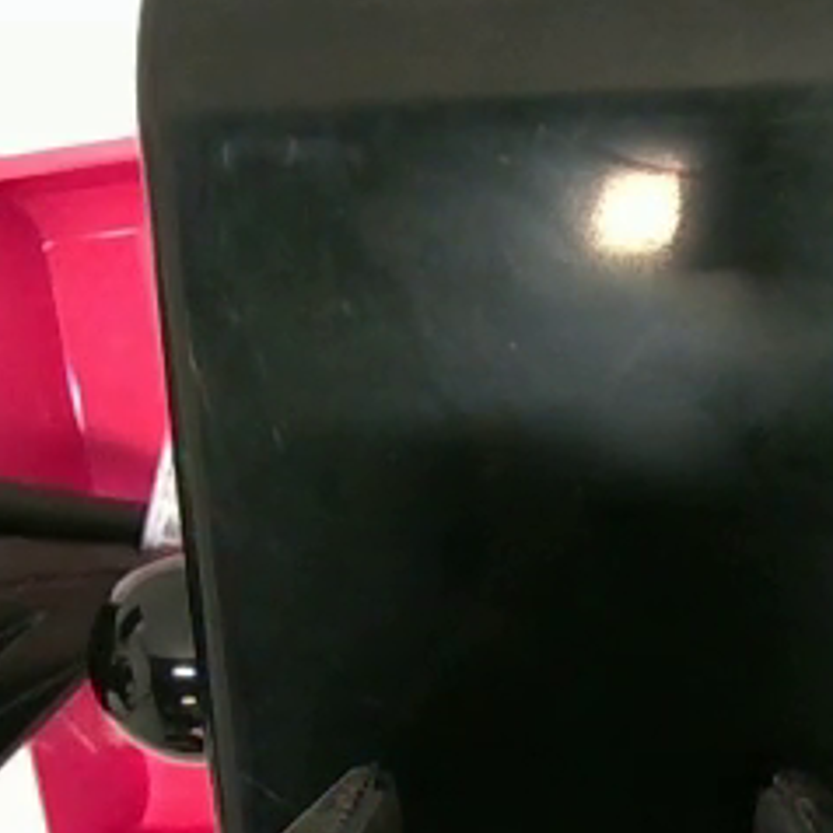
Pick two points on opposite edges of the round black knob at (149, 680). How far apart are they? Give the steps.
Physical size ≈ 2.5 cm
Edges: (128, 575), (164, 753)
Size in the image = sqrt((164 - 128)^2 + (753 - 575)^2) = 182 px
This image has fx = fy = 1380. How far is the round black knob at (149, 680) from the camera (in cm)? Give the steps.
Depth = focal length * physical size / size in the image = 1380 * 2.5 / 182 = 19.0 cm
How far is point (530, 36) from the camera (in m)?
0.14
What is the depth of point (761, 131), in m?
0.13
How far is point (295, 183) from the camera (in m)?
0.14
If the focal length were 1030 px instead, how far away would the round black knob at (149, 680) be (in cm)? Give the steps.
Depth = focal length * physical size / size in the image = 1030 * 2.5 / 182 = 14.1 cm
